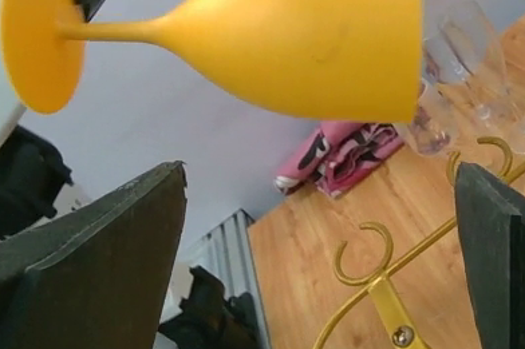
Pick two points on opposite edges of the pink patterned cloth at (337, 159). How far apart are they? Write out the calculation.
Actual size: about 10.5 cm
Opposite edges: (314, 132), (356, 182)
Apparent size = sqrt((356 - 314)^2 + (182 - 132)^2) = 65 px
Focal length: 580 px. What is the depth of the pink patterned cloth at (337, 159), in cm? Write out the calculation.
Distance = focal length * actual size / apparent size = 580 * 10.5 / 65 = 93.7 cm
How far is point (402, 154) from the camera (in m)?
0.887
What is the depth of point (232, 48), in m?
0.231
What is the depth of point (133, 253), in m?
0.111
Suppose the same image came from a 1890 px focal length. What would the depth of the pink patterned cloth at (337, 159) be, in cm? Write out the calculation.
Distance = focal length * actual size / apparent size = 1890 * 10.5 / 65 = 305.3 cm
